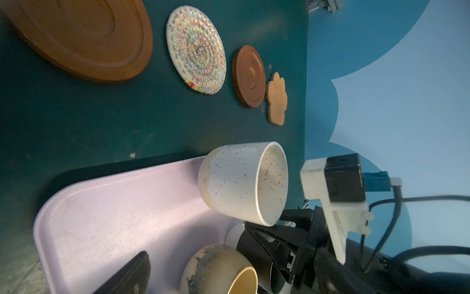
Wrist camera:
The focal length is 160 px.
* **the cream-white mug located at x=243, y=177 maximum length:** 116 millimetres
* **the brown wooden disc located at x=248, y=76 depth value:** 324 millimetres
